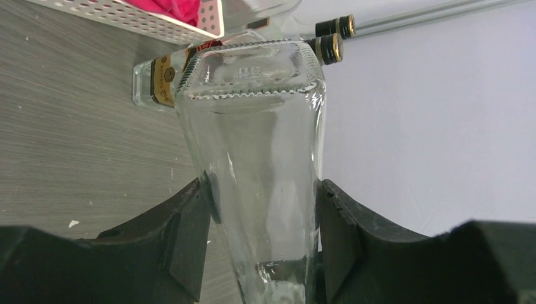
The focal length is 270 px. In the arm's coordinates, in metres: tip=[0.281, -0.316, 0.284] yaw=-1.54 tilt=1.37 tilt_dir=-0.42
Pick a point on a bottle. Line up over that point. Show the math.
Bottle: at (250, 96)
Where the gripper would land: (16, 196)
Error right in the picture ≈ -0.058 m (as if seen from straight overhead; perspective puts the point's pixel right of the landing spot)
Error up in the picture ≈ 0.025 m
Picture right, in the arm's axes = (cos(yaw), sin(yaw)) = (cos(-1.54), sin(-1.54)) = (0.031, -1.000)
Picture up, in the arm's axes = (-sin(yaw), cos(yaw)) = (1.000, 0.031)
Move = error right × picture right + error up × picture up = -0.058 × (0.031, -1.000) + 0.025 × (1.000, 0.031) = (0.023, 0.059) m
Target = tip + move = (0.281, -0.316) + (0.023, 0.059) = (0.304, -0.257) m
Length of the move = √(0.023² + 0.059²) = 0.063 m
Already lined up (within 0.02 m)? 0.063 ≥ 0.02, so no
